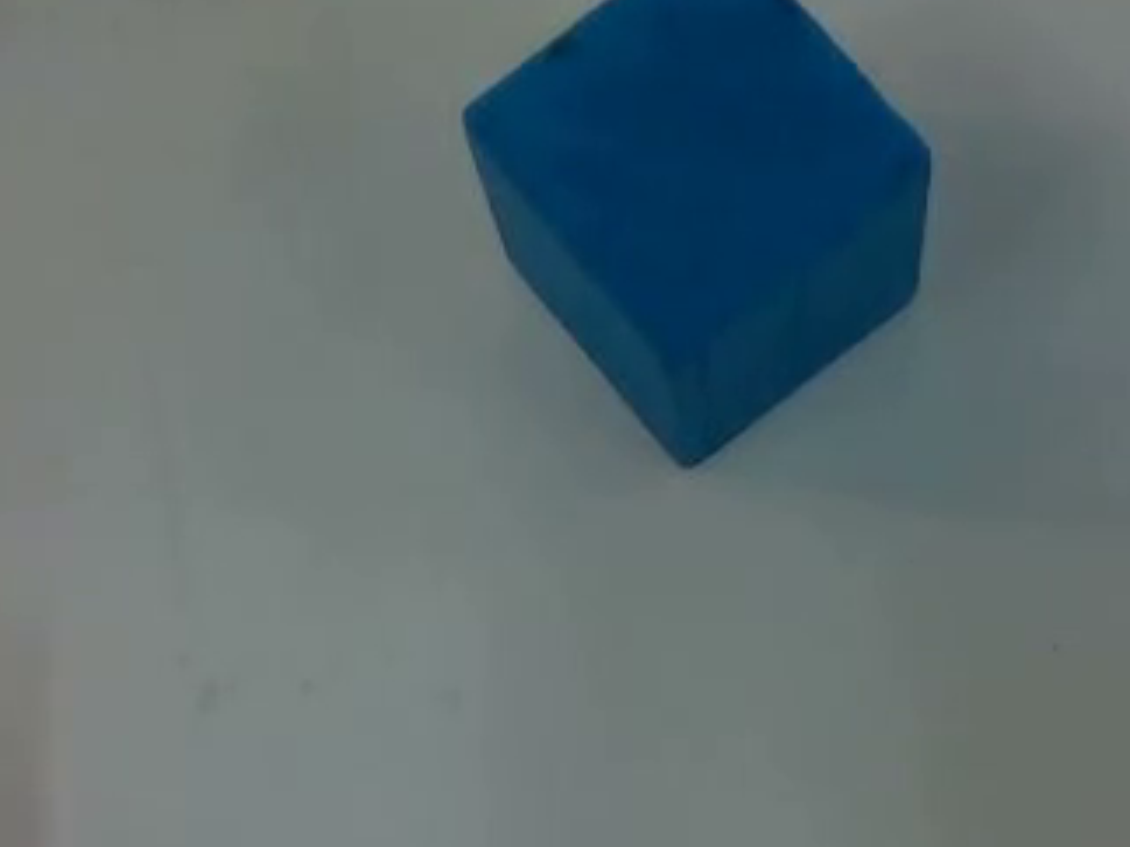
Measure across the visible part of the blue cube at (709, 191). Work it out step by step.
Real size: about 6.7 cm
Edge pixels: (577, 19), (837, 358)
Size in the image = sqrt((837 - 577)^2 + (358 - 19)^2) = 427 px
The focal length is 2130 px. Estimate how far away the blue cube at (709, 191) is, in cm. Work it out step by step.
Distance = focal length * real size / size in the image = 2130 * 6.7 / 427 = 33.4 cm
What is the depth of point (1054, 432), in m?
0.349
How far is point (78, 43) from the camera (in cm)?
37.4
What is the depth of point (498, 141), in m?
0.308
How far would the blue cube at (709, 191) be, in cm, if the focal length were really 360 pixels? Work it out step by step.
Distance = focal length * real size / size in the image = 360 * 6.7 / 427 = 5.6 cm
